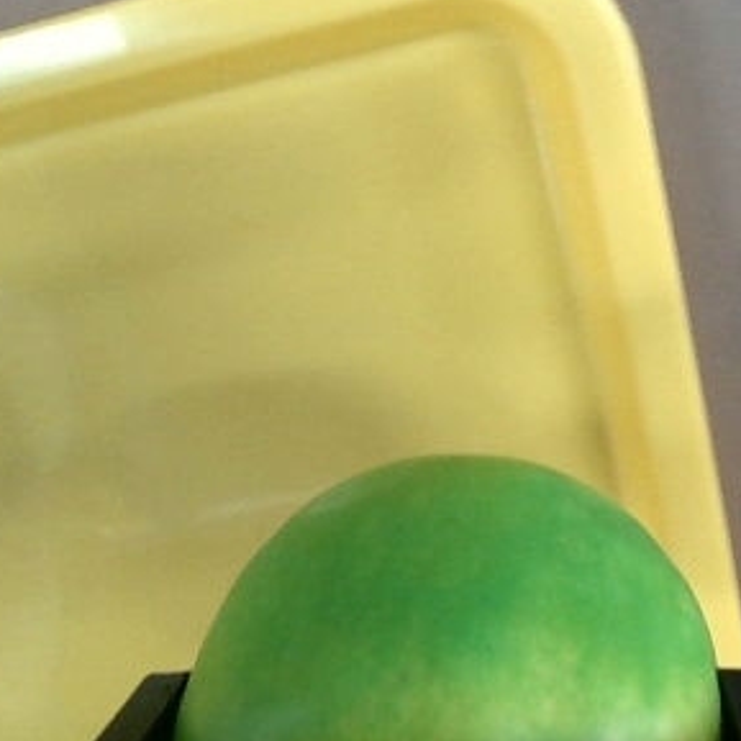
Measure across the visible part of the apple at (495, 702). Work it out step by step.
True size ≈ 7.2 cm
Edge pixels: (180, 702), (721, 702)
Apparent size = 721 - 180 = 541 px
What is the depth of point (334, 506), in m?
0.142
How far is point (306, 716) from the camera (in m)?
0.117
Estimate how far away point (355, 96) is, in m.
0.228
